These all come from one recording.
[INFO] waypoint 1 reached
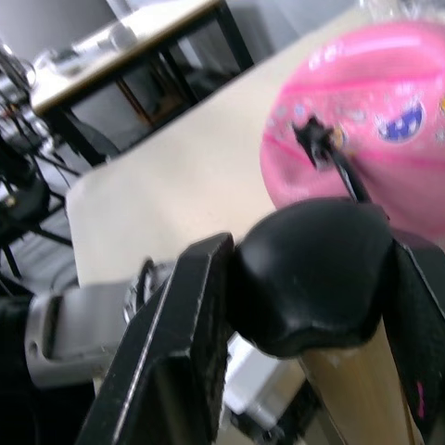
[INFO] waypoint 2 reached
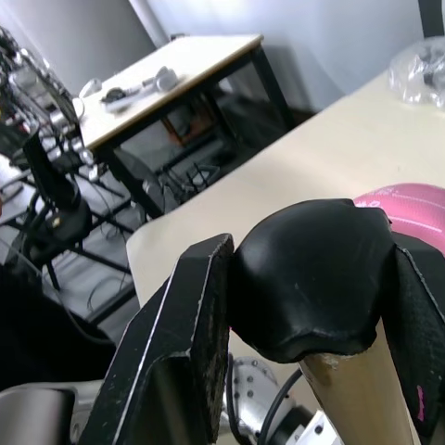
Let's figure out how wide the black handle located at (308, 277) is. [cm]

Roughly 3.8 cm.

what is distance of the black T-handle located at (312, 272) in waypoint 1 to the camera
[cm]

Roughly 7.3 cm.

